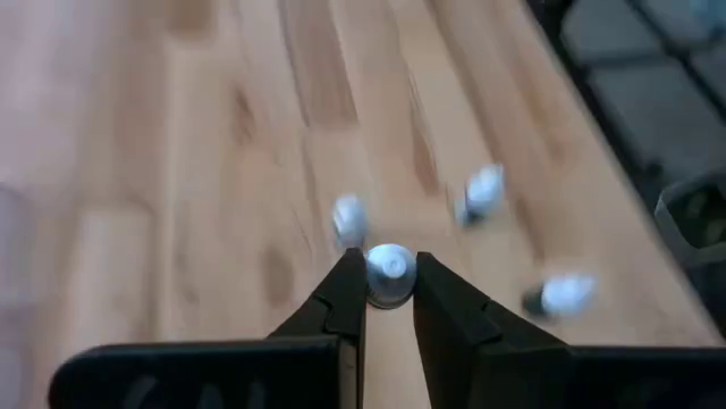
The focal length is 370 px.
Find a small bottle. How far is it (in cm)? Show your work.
Location: (484, 188)
Opposite edges: (466, 186), (498, 203)
Span in pixels = √((498 − 466)² + (203 − 186)²) = 36 px
Physical span ≈ 2.0 cm
Depth = focal length × physical span ÷ span in pixels = 370 × 2.0 ÷ 36 = 20.6 cm
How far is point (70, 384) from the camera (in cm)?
3.6
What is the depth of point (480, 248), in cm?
22.8
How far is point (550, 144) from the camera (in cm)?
26.9
